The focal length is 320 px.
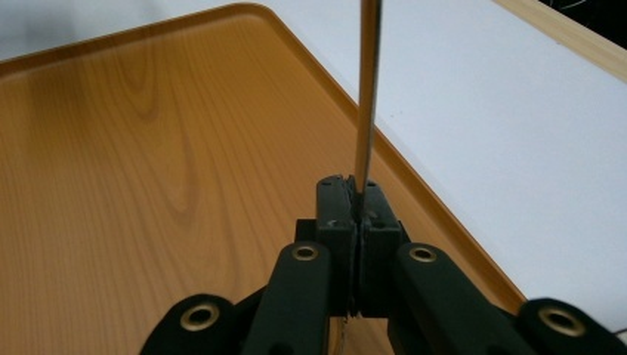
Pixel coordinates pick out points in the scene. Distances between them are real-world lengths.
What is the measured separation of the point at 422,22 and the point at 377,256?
33.6 centimetres

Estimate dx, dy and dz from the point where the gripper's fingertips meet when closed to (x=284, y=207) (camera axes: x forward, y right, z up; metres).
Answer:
(0.098, -0.027, -0.013)

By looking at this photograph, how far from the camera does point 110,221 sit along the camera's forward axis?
0.670 feet

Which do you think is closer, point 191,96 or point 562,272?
point 562,272

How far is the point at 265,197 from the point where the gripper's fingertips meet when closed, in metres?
0.110

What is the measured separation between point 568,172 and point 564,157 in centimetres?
1.4

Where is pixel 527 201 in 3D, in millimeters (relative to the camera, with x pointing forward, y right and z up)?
(219, 147, -17)

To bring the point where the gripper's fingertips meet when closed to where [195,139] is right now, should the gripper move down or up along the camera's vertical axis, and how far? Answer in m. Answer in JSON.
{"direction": "up", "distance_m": 0.035}

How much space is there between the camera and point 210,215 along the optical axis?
20.7 centimetres

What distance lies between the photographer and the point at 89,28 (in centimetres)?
32.3

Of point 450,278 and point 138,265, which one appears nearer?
point 450,278

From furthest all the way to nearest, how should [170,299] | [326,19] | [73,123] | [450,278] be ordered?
1. [326,19]
2. [73,123]
3. [170,299]
4. [450,278]

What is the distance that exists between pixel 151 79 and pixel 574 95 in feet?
1.216

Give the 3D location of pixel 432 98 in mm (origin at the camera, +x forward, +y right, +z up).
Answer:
(276, 103, 68)

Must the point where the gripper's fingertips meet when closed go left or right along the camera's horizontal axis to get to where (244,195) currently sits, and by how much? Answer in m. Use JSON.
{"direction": "left", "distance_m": 0.054}

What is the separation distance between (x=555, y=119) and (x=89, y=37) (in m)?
0.434

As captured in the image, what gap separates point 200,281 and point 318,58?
0.726 ft

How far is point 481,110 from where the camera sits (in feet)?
0.879

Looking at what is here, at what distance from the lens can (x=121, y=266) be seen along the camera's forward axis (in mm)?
188

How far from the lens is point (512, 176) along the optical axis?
23.1 centimetres

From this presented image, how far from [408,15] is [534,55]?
13.1 centimetres

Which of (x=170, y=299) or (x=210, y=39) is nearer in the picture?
(x=170, y=299)

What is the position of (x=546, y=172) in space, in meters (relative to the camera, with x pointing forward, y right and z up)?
(0.233, 0.171, 0.004)

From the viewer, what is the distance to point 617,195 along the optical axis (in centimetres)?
22.3

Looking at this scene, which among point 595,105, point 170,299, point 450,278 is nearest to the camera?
point 450,278

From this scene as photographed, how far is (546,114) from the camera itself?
266 mm

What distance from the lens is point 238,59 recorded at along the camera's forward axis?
295 millimetres
